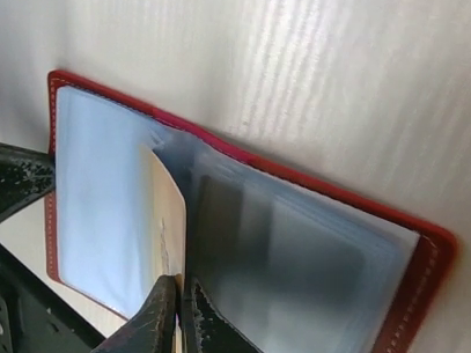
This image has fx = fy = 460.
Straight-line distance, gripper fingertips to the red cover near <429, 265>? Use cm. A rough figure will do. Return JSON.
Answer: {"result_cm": 7}
